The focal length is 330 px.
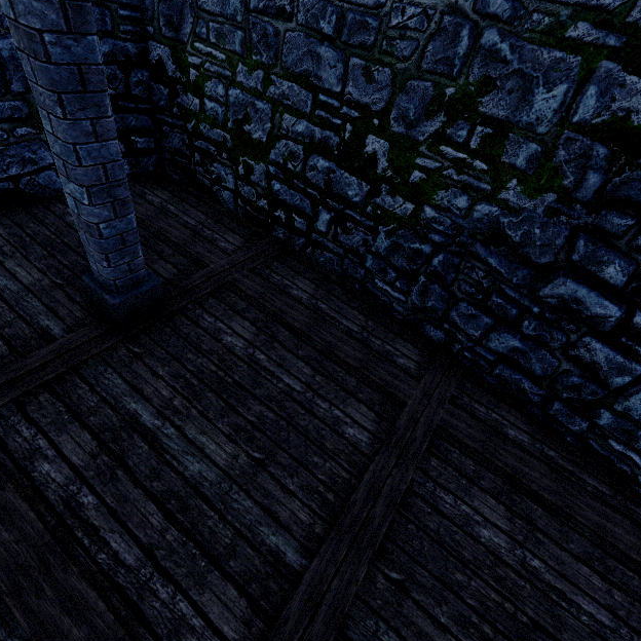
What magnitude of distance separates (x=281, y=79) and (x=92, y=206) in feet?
8.76

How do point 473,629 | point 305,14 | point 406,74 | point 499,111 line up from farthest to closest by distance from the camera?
point 305,14 > point 406,74 > point 499,111 > point 473,629

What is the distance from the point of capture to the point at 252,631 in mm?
2050

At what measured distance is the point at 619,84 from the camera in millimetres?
2426

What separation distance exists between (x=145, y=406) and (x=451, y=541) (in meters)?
2.82

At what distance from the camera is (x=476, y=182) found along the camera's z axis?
10.7ft

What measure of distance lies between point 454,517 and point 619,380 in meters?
2.02

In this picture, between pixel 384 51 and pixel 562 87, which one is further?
pixel 384 51

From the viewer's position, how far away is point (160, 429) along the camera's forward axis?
2795 mm

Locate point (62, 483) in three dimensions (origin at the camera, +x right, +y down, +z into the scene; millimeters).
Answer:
(-1888, 1190, 2385)

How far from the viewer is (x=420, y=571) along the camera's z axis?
2.46 meters

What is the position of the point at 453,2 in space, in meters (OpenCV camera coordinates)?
(1.09, -2.61, 2.72)

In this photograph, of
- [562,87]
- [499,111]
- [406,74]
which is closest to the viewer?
[562,87]

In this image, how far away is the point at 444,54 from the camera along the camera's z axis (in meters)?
2.92

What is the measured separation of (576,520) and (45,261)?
6.16 m

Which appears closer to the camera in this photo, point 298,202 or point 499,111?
point 499,111

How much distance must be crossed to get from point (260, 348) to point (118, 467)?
1644mm

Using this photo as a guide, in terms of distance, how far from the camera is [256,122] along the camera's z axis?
437 cm

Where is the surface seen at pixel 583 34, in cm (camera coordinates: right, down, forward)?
(191, -207, 241)

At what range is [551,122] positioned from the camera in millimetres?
2737

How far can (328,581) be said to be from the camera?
228 cm

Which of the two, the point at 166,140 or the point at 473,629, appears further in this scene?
the point at 166,140

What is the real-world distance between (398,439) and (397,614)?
50.6 inches
